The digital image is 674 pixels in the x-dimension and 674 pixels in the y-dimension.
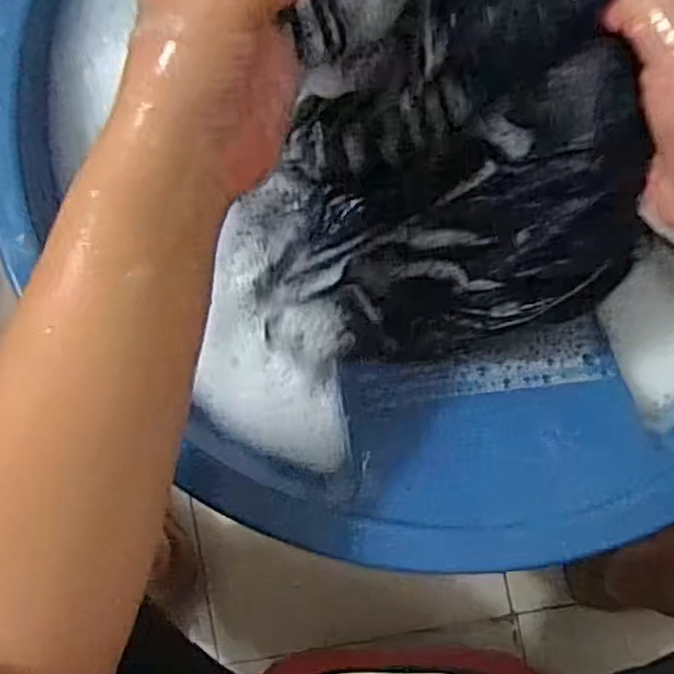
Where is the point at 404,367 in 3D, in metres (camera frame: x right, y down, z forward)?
(0.037, 0.021, 0.418)

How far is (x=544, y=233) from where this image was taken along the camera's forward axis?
1.175 ft

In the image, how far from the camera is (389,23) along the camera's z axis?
34.0 cm

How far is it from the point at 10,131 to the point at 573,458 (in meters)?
0.348

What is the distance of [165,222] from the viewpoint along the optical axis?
0.274 meters

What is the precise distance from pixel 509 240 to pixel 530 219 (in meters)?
0.014

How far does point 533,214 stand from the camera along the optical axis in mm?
358

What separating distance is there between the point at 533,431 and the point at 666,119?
165 millimetres

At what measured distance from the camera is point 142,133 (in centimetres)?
26.9

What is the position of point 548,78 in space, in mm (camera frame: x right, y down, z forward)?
(86, -103, 330)

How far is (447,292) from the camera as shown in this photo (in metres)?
0.398

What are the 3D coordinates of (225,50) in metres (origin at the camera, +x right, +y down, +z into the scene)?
(-0.040, -0.096, 0.272)

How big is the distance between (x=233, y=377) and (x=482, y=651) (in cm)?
45.3

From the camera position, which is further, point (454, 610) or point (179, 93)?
point (454, 610)

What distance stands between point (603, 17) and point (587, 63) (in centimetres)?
1.7

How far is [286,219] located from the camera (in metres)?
0.464

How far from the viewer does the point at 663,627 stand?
23.52 inches

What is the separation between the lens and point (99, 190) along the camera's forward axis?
0.884 ft

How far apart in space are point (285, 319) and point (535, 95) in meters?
0.172
